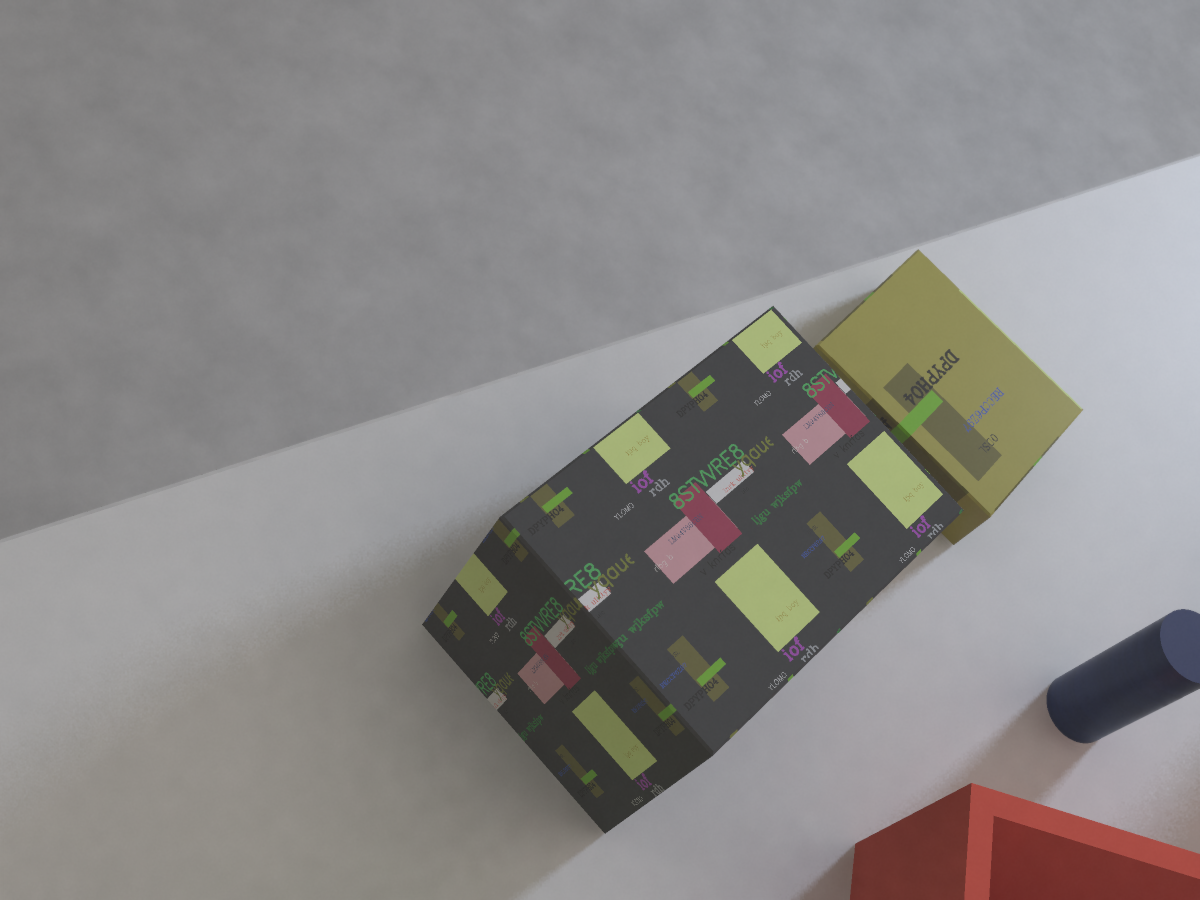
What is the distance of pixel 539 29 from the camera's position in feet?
5.607

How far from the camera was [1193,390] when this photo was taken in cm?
72.3

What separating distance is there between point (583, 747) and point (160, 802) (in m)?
0.126

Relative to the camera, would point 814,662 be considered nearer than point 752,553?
No

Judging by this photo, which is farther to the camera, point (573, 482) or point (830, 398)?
point (830, 398)

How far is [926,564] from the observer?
63.5 cm

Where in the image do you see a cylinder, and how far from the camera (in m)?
[1128,679], 0.584 m

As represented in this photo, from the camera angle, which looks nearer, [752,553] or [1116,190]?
[752,553]

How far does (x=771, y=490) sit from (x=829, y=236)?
123.9 centimetres

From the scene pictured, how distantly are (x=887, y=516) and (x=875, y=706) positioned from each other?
0.332 ft

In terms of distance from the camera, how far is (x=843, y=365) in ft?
2.057

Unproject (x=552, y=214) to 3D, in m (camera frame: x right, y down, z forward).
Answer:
(-0.045, -0.223, 1.611)

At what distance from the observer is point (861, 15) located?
6.176 feet

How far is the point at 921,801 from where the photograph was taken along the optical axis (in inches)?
23.19

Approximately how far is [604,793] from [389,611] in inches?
3.60

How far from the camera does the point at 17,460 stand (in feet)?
4.343

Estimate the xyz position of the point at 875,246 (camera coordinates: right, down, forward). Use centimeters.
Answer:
(28.1, -20.8, 173.6)

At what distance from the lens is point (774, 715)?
58.4 centimetres
